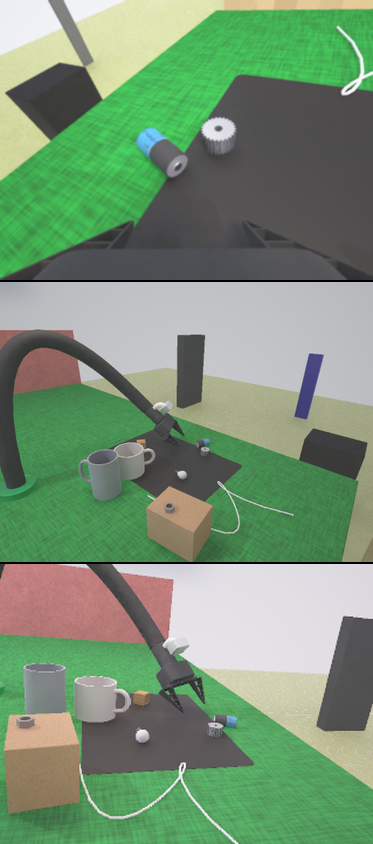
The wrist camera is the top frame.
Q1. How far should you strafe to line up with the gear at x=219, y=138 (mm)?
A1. right: 29

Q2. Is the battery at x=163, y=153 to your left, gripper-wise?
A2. yes

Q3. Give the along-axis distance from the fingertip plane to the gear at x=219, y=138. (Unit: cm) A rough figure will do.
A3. 6

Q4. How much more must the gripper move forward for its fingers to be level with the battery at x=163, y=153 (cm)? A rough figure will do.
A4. 5

